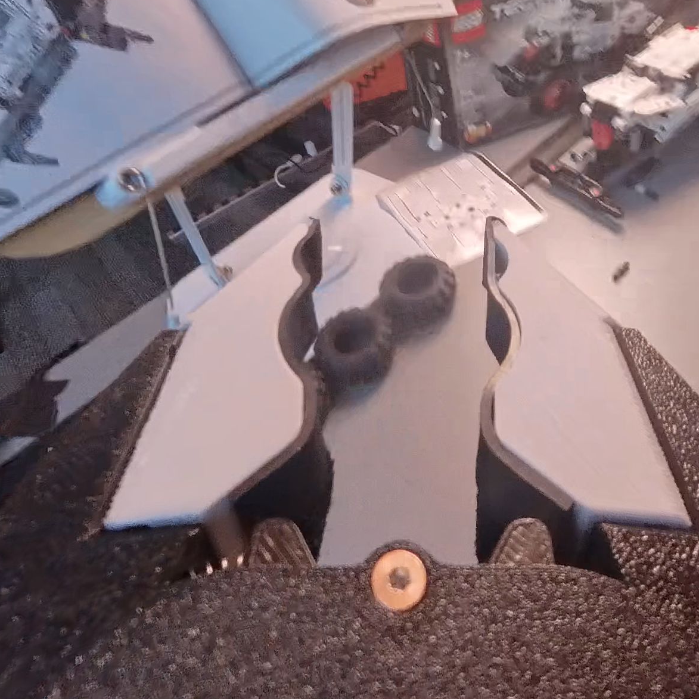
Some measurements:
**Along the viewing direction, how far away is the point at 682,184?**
34.0 cm.

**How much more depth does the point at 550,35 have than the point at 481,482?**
13.3 cm.

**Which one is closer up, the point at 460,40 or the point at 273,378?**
The point at 273,378.

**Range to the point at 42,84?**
21.7 cm.

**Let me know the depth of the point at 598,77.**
40.7 cm.

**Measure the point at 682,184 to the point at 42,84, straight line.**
42.5 cm.

